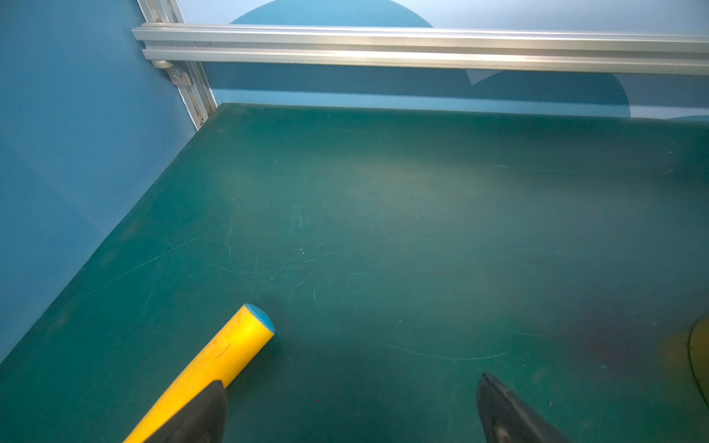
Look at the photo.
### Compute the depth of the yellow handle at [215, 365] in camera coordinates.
0.132 metres.

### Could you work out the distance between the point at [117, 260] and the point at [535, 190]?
0.392 metres.

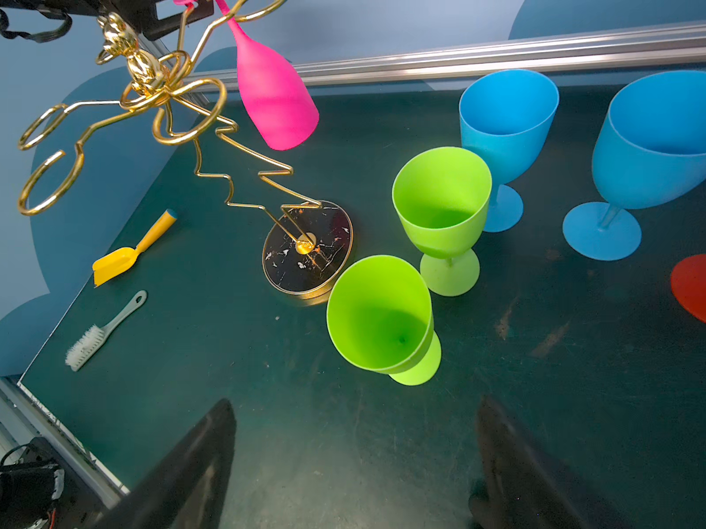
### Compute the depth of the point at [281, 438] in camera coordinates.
0.382 metres.

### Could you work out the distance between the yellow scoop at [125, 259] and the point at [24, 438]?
0.312 metres.

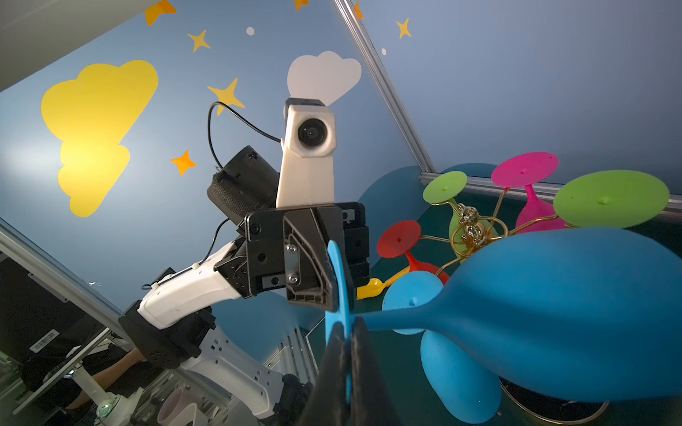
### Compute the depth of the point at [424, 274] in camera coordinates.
0.289 metres.

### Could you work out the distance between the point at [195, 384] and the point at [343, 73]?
1.019 metres.

